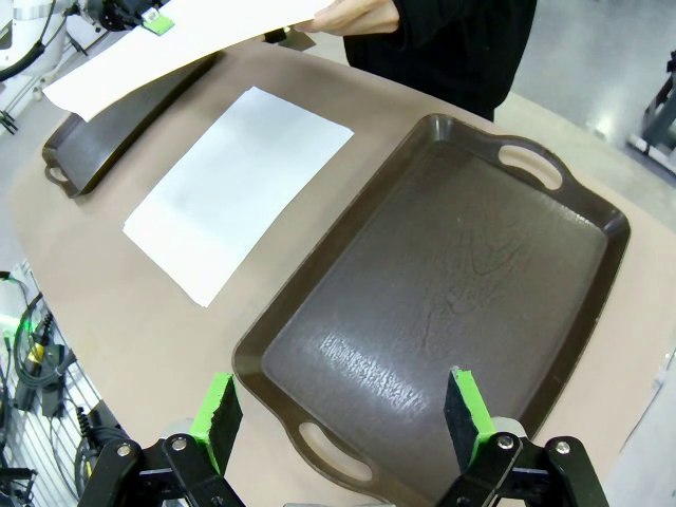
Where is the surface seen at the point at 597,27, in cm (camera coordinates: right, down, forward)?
(167.9, -153.0, 172.5)

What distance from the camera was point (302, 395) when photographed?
363 millimetres

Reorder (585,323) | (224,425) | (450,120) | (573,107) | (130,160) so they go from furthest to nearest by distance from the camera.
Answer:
(573,107), (130,160), (450,120), (585,323), (224,425)

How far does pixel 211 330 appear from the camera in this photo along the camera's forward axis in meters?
0.42

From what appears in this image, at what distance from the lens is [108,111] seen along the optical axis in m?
0.64

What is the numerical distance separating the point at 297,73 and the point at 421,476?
58.0 centimetres

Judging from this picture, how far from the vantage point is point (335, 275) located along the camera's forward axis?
40.7cm

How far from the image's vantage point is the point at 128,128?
23.53 inches

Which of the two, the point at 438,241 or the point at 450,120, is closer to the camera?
the point at 438,241

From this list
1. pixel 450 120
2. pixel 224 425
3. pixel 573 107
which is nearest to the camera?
pixel 224 425

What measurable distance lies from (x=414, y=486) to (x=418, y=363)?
0.393 ft

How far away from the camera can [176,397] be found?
0.39m

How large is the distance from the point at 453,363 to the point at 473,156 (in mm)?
247

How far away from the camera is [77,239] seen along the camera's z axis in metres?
0.52

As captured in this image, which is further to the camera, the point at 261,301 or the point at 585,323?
the point at 261,301

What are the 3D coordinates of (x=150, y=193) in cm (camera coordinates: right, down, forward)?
(-28.5, -10.4, 52.0)

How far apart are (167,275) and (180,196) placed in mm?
119

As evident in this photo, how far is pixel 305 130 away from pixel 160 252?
10.23 inches

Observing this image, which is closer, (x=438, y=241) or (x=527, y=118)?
(x=438, y=241)

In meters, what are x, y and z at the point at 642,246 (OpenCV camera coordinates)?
(0.361, -0.019, 0.352)

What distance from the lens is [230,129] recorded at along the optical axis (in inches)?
21.13

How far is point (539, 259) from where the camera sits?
0.37m

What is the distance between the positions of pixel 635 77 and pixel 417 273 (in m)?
2.29
